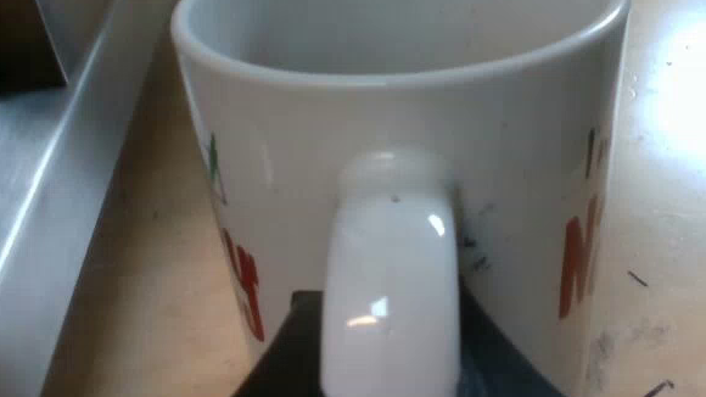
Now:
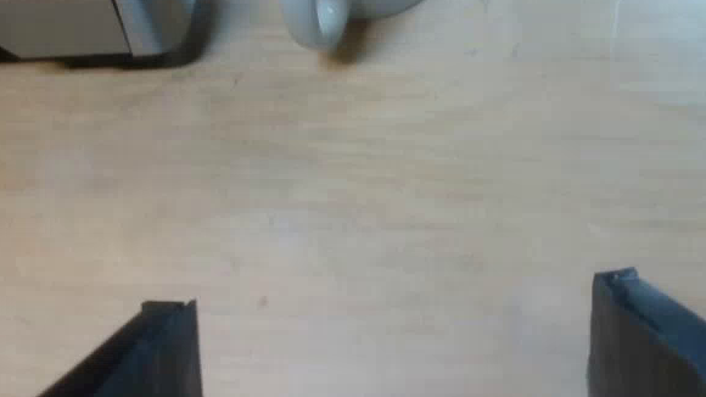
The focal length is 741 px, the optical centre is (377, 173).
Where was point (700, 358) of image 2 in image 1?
on the gripper
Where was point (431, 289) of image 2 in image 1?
out of view
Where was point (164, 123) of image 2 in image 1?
out of view
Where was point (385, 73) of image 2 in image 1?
out of view
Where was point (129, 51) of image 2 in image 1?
out of view
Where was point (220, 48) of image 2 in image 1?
out of view
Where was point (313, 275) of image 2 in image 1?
out of view
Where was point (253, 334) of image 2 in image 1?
out of view
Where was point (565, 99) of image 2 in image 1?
out of view
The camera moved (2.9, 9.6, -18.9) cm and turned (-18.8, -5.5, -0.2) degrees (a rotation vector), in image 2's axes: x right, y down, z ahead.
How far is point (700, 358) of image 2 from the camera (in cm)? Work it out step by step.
Same point in image 1: it moves with the camera, so can't triangulate
Estimated depth ≈ 8.3 cm
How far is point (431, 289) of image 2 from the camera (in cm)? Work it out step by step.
Same point in image 1: out of view, so can't triangulate
Estimated depth ≈ 29.4 cm
